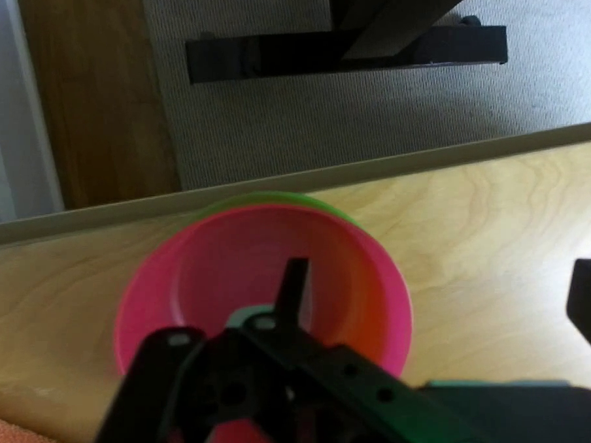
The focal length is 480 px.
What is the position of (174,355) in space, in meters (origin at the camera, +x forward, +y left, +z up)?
(0.104, 0.025, -0.028)

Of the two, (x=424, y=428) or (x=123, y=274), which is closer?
(x=424, y=428)

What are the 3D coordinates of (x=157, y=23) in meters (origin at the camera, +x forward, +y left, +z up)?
(0.971, 0.264, 0.386)

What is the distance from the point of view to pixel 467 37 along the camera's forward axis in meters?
0.901

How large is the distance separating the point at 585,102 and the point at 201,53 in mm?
840

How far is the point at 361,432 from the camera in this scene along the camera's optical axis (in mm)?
78

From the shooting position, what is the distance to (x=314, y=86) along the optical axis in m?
0.991

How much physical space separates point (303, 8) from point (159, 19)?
0.283 meters

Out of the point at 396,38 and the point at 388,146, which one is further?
the point at 388,146

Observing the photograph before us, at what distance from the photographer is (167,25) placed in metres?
0.972

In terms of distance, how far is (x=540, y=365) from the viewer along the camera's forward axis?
0.913 feet

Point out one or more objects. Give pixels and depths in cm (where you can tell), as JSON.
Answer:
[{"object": "green bowl", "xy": [272, 196]}, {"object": "pink bowl", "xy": [239, 268], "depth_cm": 23.7}]

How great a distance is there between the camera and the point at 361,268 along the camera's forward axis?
8.66 inches

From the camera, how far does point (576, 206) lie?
0.887 feet

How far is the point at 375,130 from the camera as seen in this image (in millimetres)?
1007

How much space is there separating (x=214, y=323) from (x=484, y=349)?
0.158 meters

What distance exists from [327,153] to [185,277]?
802 mm

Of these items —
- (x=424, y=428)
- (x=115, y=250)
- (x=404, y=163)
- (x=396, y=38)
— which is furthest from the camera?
(x=396, y=38)
